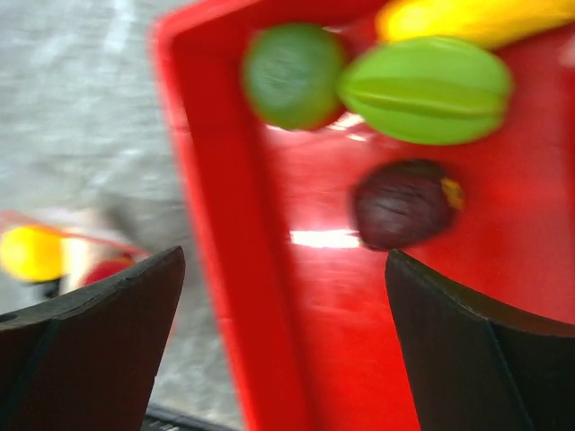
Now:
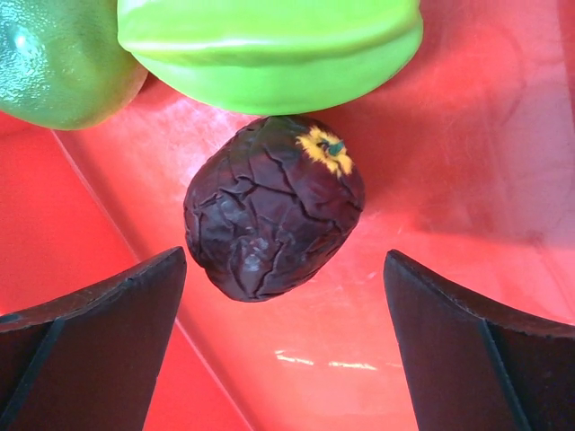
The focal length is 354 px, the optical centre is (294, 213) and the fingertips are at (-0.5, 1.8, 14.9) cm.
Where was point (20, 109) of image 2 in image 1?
[279, 112]
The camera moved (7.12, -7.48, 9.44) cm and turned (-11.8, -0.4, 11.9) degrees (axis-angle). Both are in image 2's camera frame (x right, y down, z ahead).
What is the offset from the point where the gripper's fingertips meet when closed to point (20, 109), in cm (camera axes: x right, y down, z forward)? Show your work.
Match in image 1: (279, 112)
Lens distortion: small
With the camera's turn undone = (279, 112) rotated by (11.8, 0.4, -11.9) degrees = (250, 33)
Disparity in x = 250 - 20 = 230 px
Pixels from centre = 250 - 294 = -44 px
Depth = (focal length × move right - pixels from centre × move ahead) / disparity = (354 × 7.12 - (-44) × 9.44) / 230 = (2520.48 - (-415.36)) / 230 = 2935.84 / 230 = 12.8 cm
Right of the camera ≈ -10.1 cm
Down from the camera ≈ -3.8 cm
Offset = (right, down, depth) - fingertips = (-10.1, -3.8, 12.8) - (-0.5, 1.8, 14.9) = (-9.6, -5.6, -2.1) cm
Is that point where the fingertips would close? no
